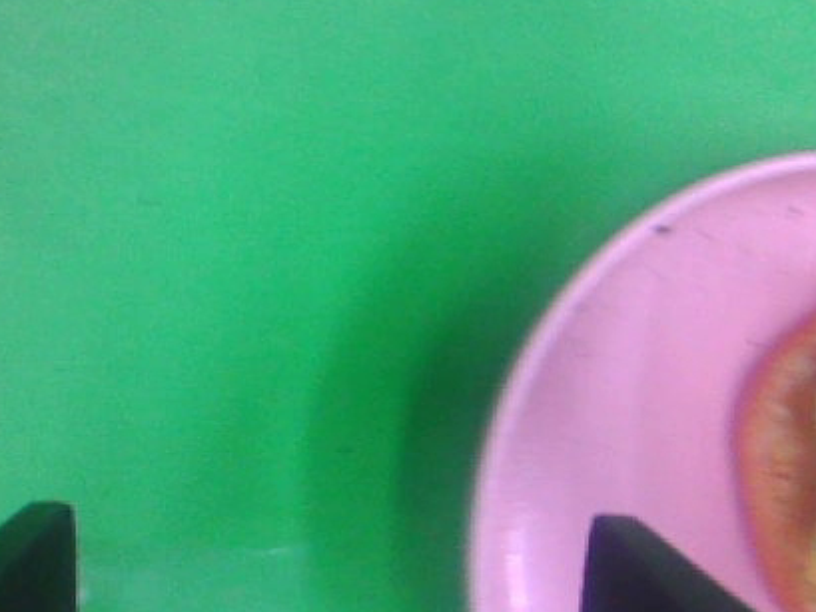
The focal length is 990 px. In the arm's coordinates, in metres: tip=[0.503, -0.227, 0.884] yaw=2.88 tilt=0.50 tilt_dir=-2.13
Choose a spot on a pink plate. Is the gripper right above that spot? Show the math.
Pink plate: at (613, 415)
Where the gripper would land: (250, 504)
Offset right in the picture ~ 0.088 m
Offset up in the picture ~ 0.023 m
Picture right, in the arm's axes = (cos(yaw), sin(yaw)) = (cos(2.88), sin(2.88)) = (-0.966, 0.259)
Picture up, in the arm's axes = (-sin(yaw), cos(yaw)) = (-0.259, -0.966)
Move = offset right * picture right + offset up * picture up = 0.088 * (-0.966, 0.259) + 0.023 * (-0.259, -0.966) = (-0.091, 0.001) m
Goal = tip + move = (0.503, -0.227) + (-0.091, 0.001) = (0.412, -0.226) m
Distance to move = sqrt((-0.091)**2 + 0.001**2) = 0.091 m
Lined up (within 0.02 m)? 0.091 >= 0.02, so no
